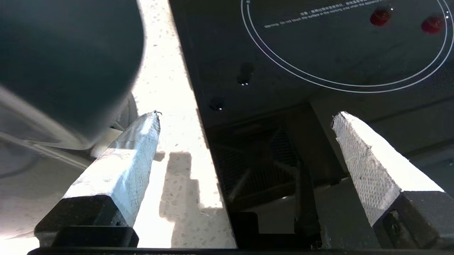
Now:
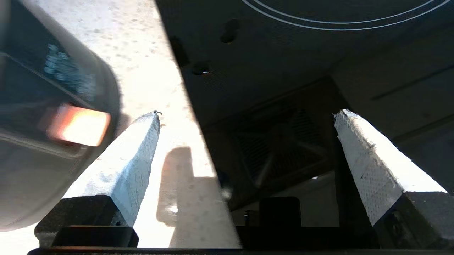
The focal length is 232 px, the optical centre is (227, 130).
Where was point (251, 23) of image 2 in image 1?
[263, 70]
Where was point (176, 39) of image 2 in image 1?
[196, 72]
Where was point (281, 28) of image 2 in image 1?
[288, 79]
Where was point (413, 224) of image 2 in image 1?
on the gripper
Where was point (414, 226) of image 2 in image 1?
on the gripper
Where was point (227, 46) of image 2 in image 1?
[242, 86]
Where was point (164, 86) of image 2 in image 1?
[181, 113]
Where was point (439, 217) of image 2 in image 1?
on the gripper
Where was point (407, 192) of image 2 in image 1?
on the gripper
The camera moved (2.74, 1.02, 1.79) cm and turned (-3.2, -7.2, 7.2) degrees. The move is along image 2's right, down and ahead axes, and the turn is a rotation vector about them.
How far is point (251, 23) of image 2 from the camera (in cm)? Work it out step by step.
Same point in image 1: (263, 70)
Lens distortion: small
Without the rotation = (263, 70) rotated by (3.2, 7.2, -7.2) degrees = (285, 48)
Shift in x = 285 - 251 = 34 px
Pixels from centre = 285 - 227 = 58 px
Depth = (focal length * move right - pixels from centre * move ahead) / shift = (232 * 2.74 - 58 * 1.79) / 34 = (635.68 - 103.82) / 34 = 531.86 / 34 = 15.6 cm
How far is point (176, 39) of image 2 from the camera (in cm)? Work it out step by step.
Same point in image 1: (196, 72)
Lens distortion: small
Without the rotation = (196, 72) rotated by (3.2, 7.2, -7.2) degrees = (217, 61)
Shift in x = 217 - 176 = 41 px
Pixels from centre = 217 - 227 = -10 px
Depth = (focal length * move right - pixels from centre * move ahead) / shift = (232 * 2.74 - (-10) * 1.79) / 41 = (635.68 - (-17.9)) / 41 = 653.58 / 41 = 15.9 cm
